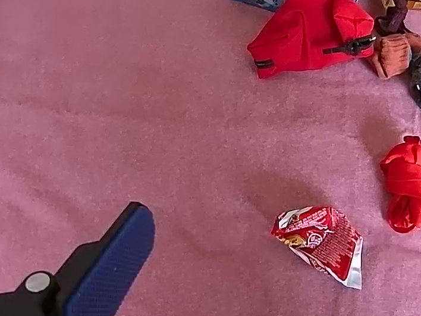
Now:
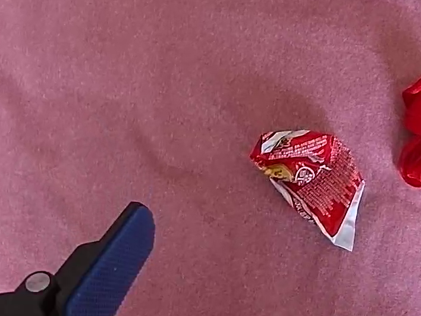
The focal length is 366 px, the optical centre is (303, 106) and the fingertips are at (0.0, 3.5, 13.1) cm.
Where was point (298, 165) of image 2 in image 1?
[308, 233]
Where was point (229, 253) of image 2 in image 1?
[267, 308]
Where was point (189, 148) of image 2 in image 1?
[224, 234]
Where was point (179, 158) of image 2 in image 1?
[217, 243]
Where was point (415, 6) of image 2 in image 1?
[379, 92]
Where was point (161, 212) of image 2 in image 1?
[209, 285]
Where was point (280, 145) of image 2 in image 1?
[292, 220]
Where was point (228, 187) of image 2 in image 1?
[258, 259]
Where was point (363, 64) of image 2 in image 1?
[345, 148]
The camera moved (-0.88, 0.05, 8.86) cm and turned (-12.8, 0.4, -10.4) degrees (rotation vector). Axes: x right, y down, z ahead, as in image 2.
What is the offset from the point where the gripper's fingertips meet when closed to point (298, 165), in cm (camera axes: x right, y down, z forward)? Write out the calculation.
Match in image 1: (308, 233)
Lens distortion: too large to triangulate
Depth ≈ 25.1 cm
Right of the camera = (x - centre x) * depth / focal length = (298 - 303) * 25.1 / 366 = -0.3 cm
Down from the camera = (y - centre y) * depth / focal length = (165 - 106) * 25.1 / 366 = 4.0 cm
Offset = (right, down, depth) - fingertips = (-0.3, 4.0, 25.1) - (0.0, 3.5, 13.1) = (-0.3, 0.5, 12.0) cm
Would closing now pinch that exact spot? no
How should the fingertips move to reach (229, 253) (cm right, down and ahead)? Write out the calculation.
Match in image 1: (267, 308)
Lens distortion: too large to triangulate
Depth ≈ 24.5 cm
Right of the camera ≈ -5.3 cm
Down from the camera ≈ 10.6 cm
Offset = (right, down, depth) - fingertips = (-5.3, 10.6, 24.5) - (0.0, 3.5, 13.1) = (-5.3, 7.1, 11.4) cm
Would closing now pinch that exact spot? no
